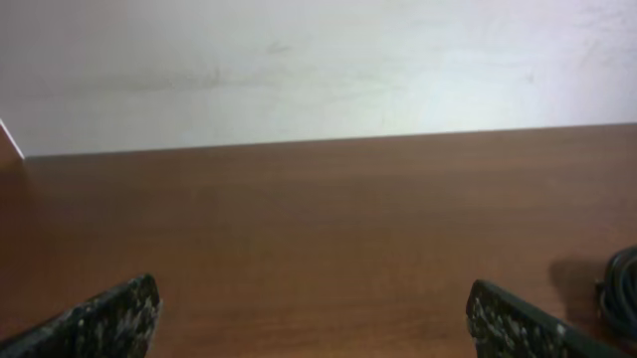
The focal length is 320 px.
- Identify whichever of point (534, 218) and point (422, 67) lies farther from the camera.
- Point (422, 67).
- Say the depth of point (287, 324).
- Estimated at 0.282 m.
- What distance separates point (155, 141) from point (287, 324)?
- I get 0.484 m.
- Point (482, 172) or point (155, 141): which one is farther away from the camera?
- Point (155, 141) is the more distant one.
- What's the distance from my viewpoint to point (177, 26)?
- It's 0.520 m away.
- Is it more than 0.9 m from the camera to point (300, 20)?
- No.
